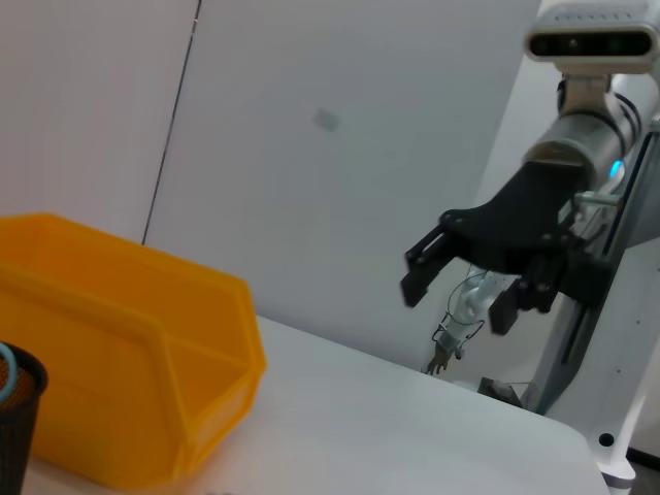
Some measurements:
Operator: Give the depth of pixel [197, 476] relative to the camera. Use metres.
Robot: 0.43 m
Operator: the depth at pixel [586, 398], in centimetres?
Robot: 194 cm
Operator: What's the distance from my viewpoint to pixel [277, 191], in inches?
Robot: 32 in
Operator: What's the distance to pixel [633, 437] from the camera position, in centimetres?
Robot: 286 cm
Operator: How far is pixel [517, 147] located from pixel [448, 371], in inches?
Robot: 39 in
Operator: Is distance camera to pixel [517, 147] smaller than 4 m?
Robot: Yes
